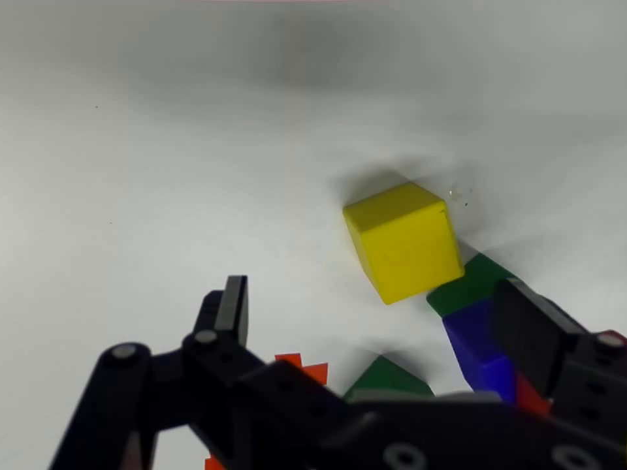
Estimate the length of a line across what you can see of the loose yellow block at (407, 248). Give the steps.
Real size ≈ 6.5 cm
Opposite edges: (387, 191), (423, 291)
Size in the image = √((423 - 387)² + (291 - 191)²) = 106 px
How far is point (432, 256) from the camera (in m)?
0.252
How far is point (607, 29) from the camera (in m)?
0.268
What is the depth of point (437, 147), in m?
0.283
